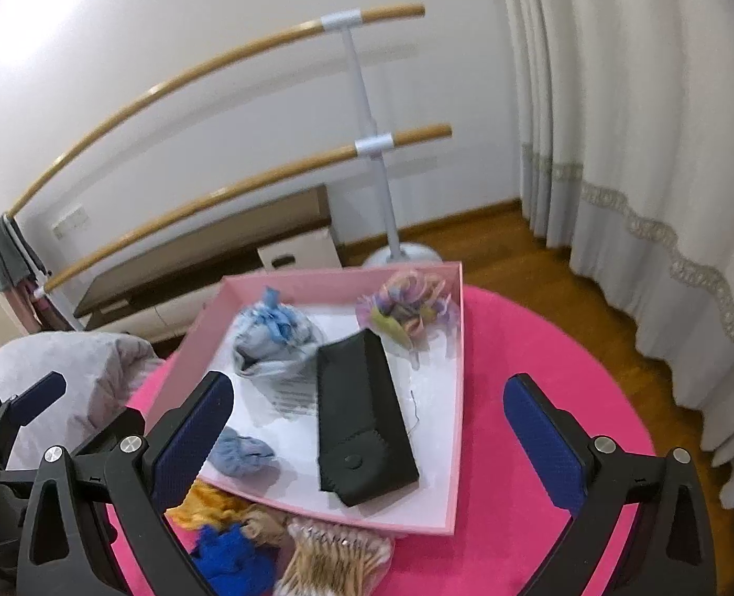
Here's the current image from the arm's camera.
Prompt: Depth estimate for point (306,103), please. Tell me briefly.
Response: Approximately 1180 millimetres.

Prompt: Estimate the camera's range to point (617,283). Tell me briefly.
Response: 938 millimetres.

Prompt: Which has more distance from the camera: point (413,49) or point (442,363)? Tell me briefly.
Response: It would be point (413,49).

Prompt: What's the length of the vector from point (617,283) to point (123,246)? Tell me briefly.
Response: About 1971 millimetres, straight-line.

